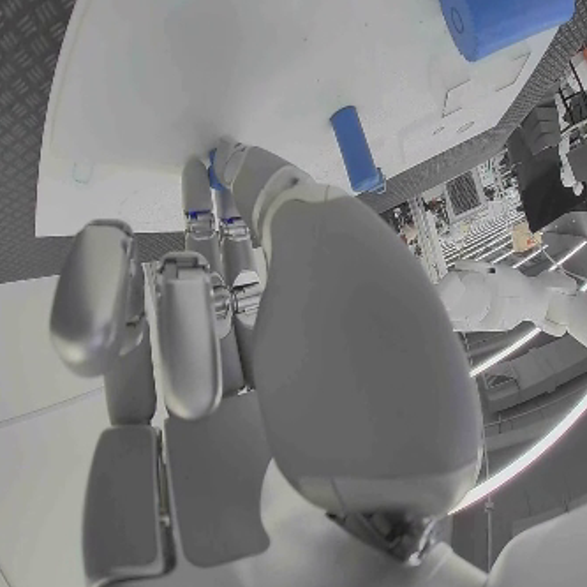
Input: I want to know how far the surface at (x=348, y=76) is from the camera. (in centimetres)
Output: About 9.7 cm.
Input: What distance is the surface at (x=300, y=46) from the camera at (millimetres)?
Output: Roughly 73 mm from the viewpoint.
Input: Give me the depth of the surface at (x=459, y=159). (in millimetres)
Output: I'd estimate 370 mm.
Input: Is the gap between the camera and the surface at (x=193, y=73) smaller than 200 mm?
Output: yes
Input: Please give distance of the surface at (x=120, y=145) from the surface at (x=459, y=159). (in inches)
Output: They're about 20.7 in apart.
